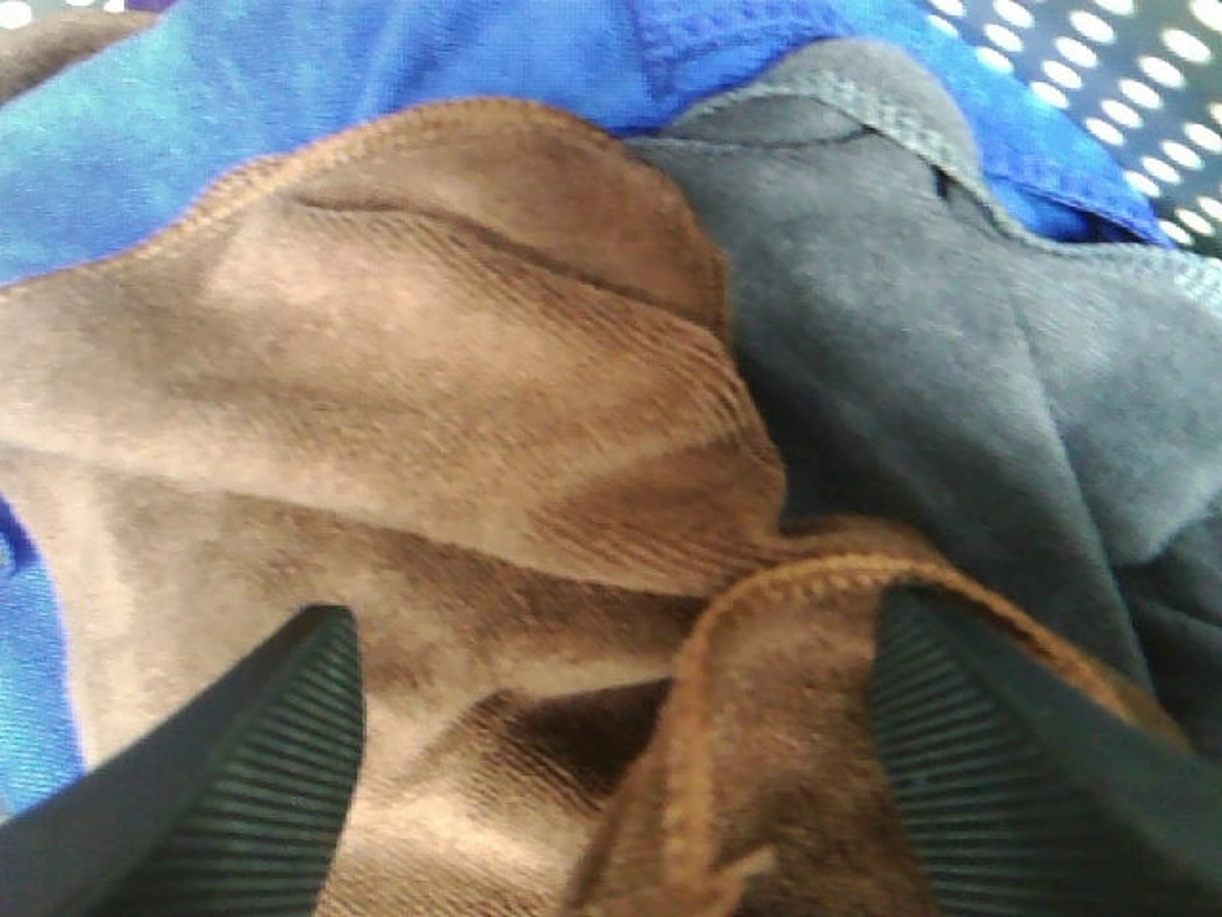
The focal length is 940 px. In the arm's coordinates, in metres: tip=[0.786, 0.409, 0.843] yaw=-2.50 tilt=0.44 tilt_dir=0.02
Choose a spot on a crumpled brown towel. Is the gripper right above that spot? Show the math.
Crumpled brown towel: at (442, 383)
Going straight down, the gripper lands at: (641, 629)
Offset right in the image ≈ -0.025 m
Offset up in the image ≈ 0.035 m
Image right, in the arm's axes = (cos(yaw), sin(yaw)) = (cos(-2.50), sin(-2.50)) = (-0.801, -0.598)
Image up, in the arm's axes = (-sin(yaw), cos(yaw)) = (0.598, -0.801)
Move = offset right × image right + offset up × image up = -0.025 × (-0.801, -0.598) + 0.035 × (0.598, -0.801) = (0.041, -0.013) m
Target = tip + move = (0.786, 0.409) + (0.041, -0.013) = (0.827, 0.396) m
Length of the move = √(0.041² + (-0.013)²) = 0.043 m
Lined up (within 0.02 m)? 0.043 ≥ 0.02, so no
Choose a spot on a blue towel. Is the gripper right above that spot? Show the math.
Blue towel: at (289, 79)
Going straight down, the gripper lands at: (641, 629)
Offset right in the image ≈ -0.082 m
Offset up in the image ≈ 0.087 m
Image right, in the arm's axes = (cos(yaw), sin(yaw)) = (cos(-2.50), sin(-2.50)) = (-0.801, -0.598)
Image up, in the arm's axes = (-sin(yaw), cos(yaw)) = (0.598, -0.801)
Move = offset right × image right + offset up × image up = -0.082 × (-0.801, -0.598) + 0.087 × (0.598, -0.801) = (0.118, -0.021) m
Target = tip + move = (0.786, 0.409) + (0.118, -0.021) = (0.904, 0.388) m
Length of the move = √(0.118² + (-0.021)²) = 0.120 m
Lined up (within 0.02 m)? 0.120 ≥ 0.02, so no
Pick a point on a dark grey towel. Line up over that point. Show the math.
Dark grey towel: at (955, 365)
Going straight down, the gripper lands at: (641, 629)
Offset right in the image ≈ 0.040 m
Offset up in the image ≈ 0.038 m
Image right, in the arm's axes = (cos(yaw), sin(yaw)) = (cos(-2.50), sin(-2.50)) = (-0.801, -0.598)
Image up, in the arm's axes = (-sin(yaw), cos(yaw)) = (0.598, -0.801)
Move = offset right × image right + offset up × image up = 0.040 × (-0.801, -0.598) + 0.038 × (0.598, -0.801) = (-0.009, -0.054) m
Target = tip + move = (0.786, 0.409) + (-0.009, -0.054) = (0.777, 0.355) m
Length of the move = √((-0.009)² + (-0.054)²) = 0.055 m
Already lined up (within 0.02 m)? 0.055 ≥ 0.02, so no
